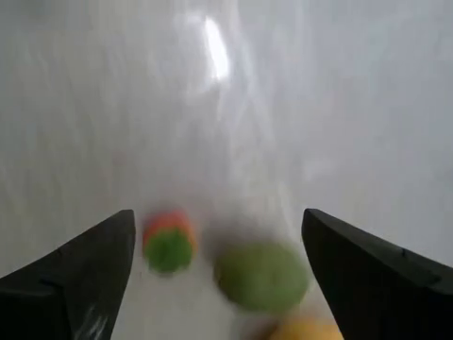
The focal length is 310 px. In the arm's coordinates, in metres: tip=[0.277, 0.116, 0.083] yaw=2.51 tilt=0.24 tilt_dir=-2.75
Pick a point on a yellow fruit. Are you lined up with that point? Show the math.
Yellow fruit: at (301, 327)
Where the gripper would land: (188, 178)
Gap right in the picture ~ 0.084 m
Gap up in the picture ~ -0.113 m
Picture right, in the arm's axes = (cos(yaw), sin(yaw)) = (cos(2.51), sin(2.51)) = (-0.807, 0.590)
Picture up, in the arm's axes = (-sin(yaw), cos(yaw)) = (-0.590, -0.807)
Move = gap right * picture right + gap up * picture up = 0.084 * (-0.807, 0.590) + (-0.113) * (-0.590, -0.807) = (-0.001, 0.141) m
Target = tip + move = (0.277, 0.116) + (-0.001, 0.141) = (0.276, 0.257) m
Length of the move = sqrt((-0.001)**2 + 0.141**2) = 0.141 m
Lined up (within 0.02 m)? 0.141 >= 0.02, so no
